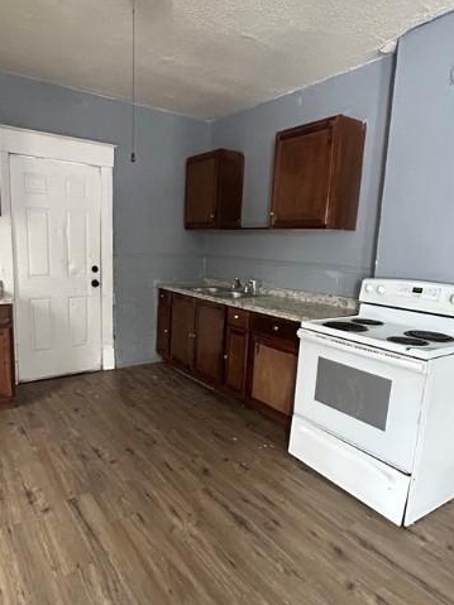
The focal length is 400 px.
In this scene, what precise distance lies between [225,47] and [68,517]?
9.70 feet

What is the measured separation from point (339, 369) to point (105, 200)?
2672 millimetres

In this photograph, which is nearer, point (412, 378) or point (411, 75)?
point (412, 378)

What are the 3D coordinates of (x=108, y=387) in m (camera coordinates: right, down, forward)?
(-1.09, 0.77, 3.54)

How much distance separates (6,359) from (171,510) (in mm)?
1747

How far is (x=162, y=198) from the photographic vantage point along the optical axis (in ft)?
13.6

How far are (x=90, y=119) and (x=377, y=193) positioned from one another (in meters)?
2.55

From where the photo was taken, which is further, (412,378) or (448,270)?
(448,270)

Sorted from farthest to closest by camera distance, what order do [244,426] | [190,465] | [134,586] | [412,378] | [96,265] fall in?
[96,265] → [244,426] → [190,465] → [412,378] → [134,586]

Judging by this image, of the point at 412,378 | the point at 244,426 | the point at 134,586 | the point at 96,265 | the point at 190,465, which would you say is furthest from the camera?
the point at 96,265

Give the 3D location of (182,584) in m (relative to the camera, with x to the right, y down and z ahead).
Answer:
(-0.18, 1.14, 1.59)

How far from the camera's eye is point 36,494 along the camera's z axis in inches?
79.9

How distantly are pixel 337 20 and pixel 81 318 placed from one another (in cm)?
304

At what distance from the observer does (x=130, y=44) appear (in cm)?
266

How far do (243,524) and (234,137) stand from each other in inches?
138

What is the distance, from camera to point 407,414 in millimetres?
2008

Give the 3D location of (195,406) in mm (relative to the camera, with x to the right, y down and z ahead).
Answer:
(-274, 858, 3278)

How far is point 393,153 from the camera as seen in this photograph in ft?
8.85

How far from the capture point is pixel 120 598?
150 cm

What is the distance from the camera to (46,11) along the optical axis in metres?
2.26

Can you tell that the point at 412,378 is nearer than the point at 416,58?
Yes

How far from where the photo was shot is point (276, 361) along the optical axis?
291 centimetres

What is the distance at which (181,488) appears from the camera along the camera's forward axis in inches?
86.5
